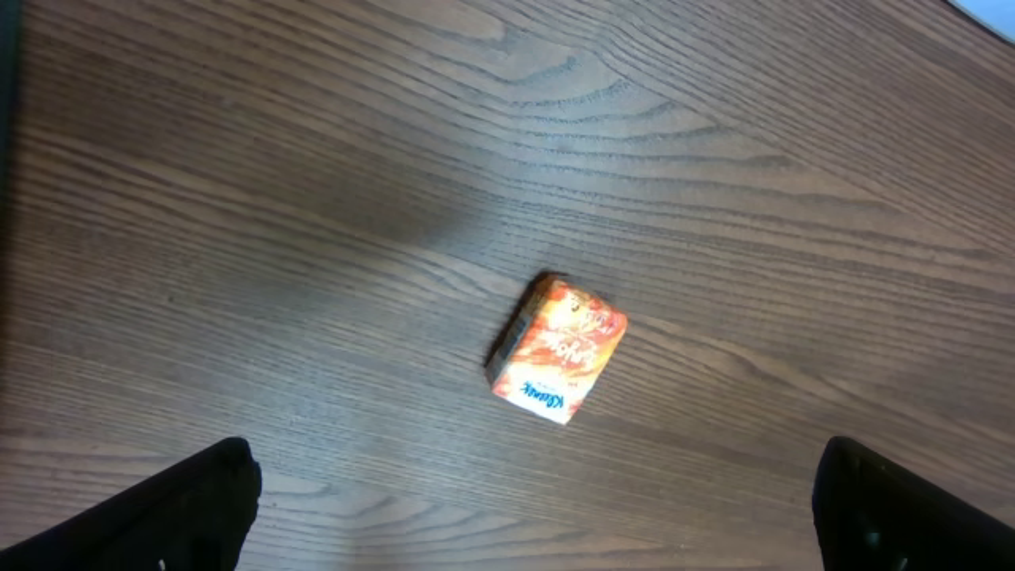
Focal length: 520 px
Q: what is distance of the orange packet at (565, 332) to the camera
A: Somewhere near 28.4 centimetres.
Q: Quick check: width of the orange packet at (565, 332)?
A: Best guess: 5.6 centimetres.
